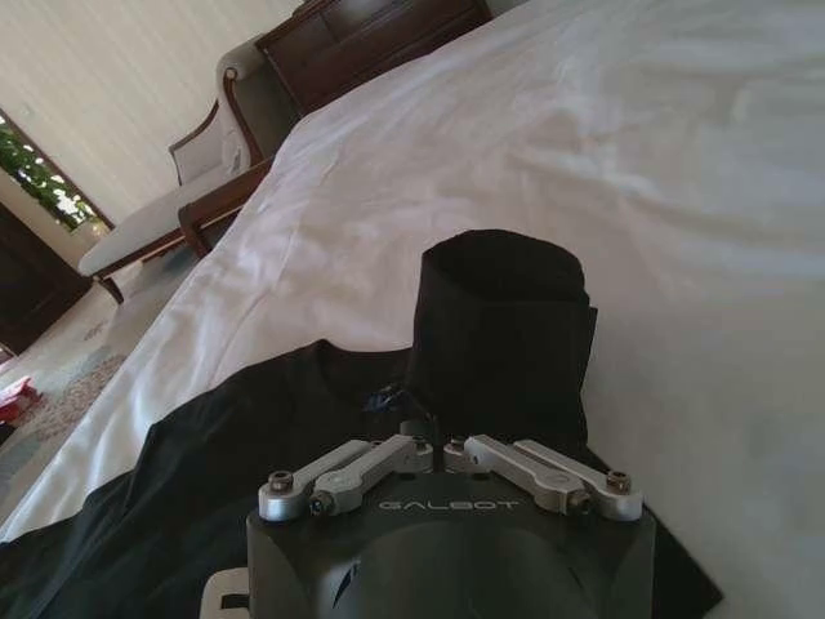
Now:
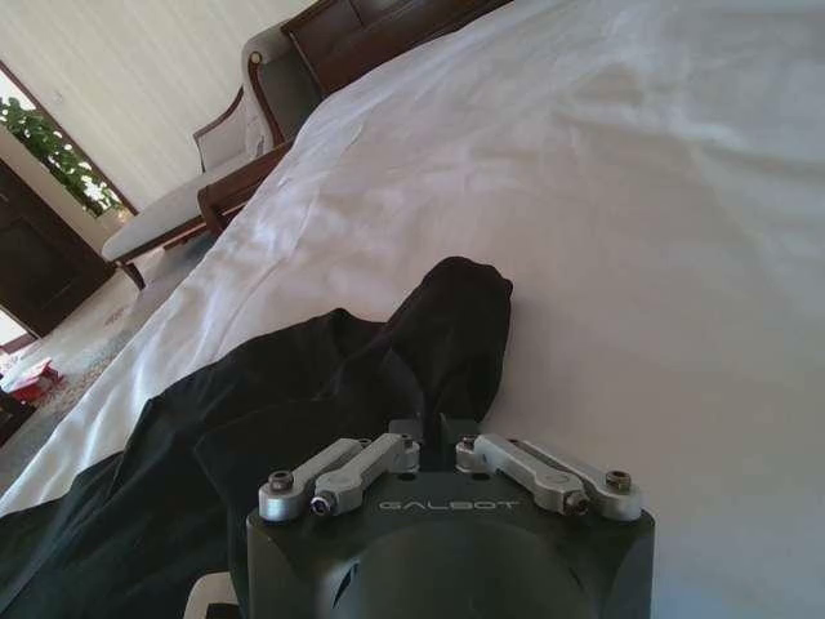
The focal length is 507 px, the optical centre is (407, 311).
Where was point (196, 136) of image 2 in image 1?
[172, 149]
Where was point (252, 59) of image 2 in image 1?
[227, 75]
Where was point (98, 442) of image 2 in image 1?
[105, 464]
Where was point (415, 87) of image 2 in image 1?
[387, 116]
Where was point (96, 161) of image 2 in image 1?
[68, 175]
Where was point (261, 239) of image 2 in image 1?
[245, 265]
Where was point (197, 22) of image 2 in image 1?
[170, 37]
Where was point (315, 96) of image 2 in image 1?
[291, 113]
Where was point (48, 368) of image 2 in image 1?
[26, 386]
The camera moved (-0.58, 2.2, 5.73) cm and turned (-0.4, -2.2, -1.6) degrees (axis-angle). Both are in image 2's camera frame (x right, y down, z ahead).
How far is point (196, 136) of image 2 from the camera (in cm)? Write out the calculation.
In image 1: (172, 149)
Lens distortion: small
Without the rotation = (172, 149) rotated by (0.4, 2.2, 1.6) degrees = (199, 142)
Disparity in y = 142 - 136 = 6 px, too small to triangulate
Depth by eye: about 353.8 cm
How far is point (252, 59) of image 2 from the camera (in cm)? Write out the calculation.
In image 1: (227, 75)
Lens distortion: small
Without the rotation = (227, 75) rotated by (0.4, 2.2, 1.6) degrees = (255, 69)
Disparity in y = 69 - 59 = 10 px
Pixels from centre = 69 - 311 = -242 px
Depth = (focal length * move down - pixels from centre * move ahead) / disparity = (507 * 2.2 - (-242) * 5.73) / 10 = (1115.4 - (-1386.66)) / 10 = 2502.06 / 10 = 250.2 cm
